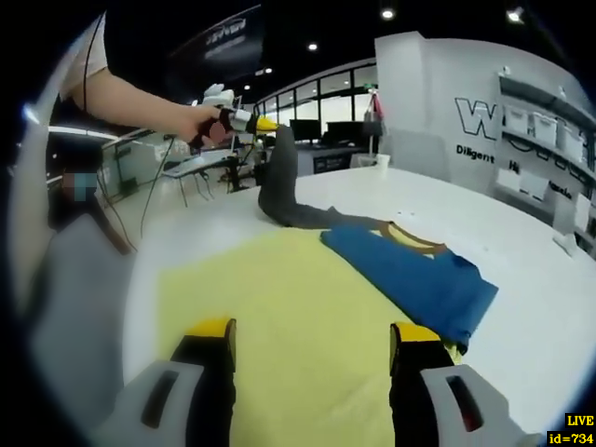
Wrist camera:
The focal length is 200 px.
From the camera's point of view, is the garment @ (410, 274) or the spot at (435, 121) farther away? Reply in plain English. Of the spot at (435, 121) and the garment @ (410, 274), the camera is farther from the spot at (435, 121).
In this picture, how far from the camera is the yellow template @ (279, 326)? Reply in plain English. Looking through the camera, the yellow template @ (279, 326) is about 19.5 centimeters away.
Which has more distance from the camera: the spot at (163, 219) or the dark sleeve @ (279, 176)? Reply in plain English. Depth comparison of the dark sleeve @ (279, 176) and the spot at (163, 219): the farther is the spot at (163, 219).
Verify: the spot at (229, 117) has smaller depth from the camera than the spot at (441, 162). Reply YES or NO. YES.
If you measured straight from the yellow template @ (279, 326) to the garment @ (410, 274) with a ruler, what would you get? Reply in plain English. The distance from the yellow template @ (279, 326) to the garment @ (410, 274) is 18.7 centimeters.
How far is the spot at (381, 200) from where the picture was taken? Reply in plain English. The depth at the spot at (381, 200) is 53.7 centimeters.
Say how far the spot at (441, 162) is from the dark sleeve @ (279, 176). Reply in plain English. The straight-line distance between the spot at (441, 162) and the dark sleeve @ (279, 176) is 120.2 centimeters.
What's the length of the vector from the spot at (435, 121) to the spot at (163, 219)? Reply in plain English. The distance of the spot at (435, 121) from the spot at (163, 219) is about 273.6 centimeters.
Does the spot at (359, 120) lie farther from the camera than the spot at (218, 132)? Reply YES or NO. YES.
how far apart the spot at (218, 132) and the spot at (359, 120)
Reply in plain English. distance from the spot at (218, 132) to the spot at (359, 120) is roughly 369.6 centimeters
